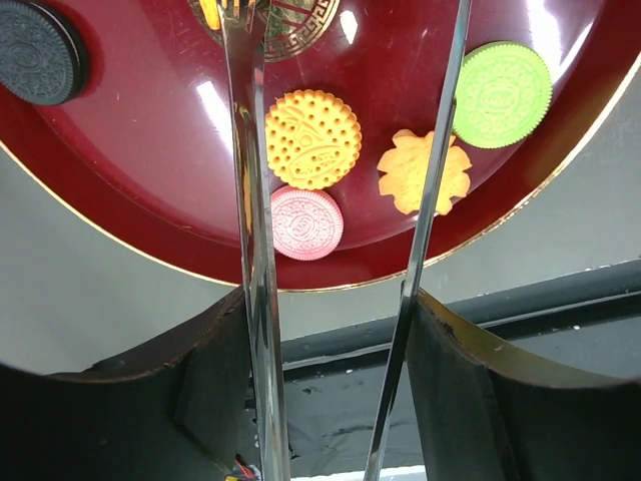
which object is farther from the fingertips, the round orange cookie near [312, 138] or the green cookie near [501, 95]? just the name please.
the green cookie

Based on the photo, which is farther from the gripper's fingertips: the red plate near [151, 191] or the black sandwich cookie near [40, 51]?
the black sandwich cookie

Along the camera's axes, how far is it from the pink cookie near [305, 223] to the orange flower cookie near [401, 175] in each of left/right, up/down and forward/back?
right: 1.8 inches / up: 0.9 inches / back: 1.1 inches

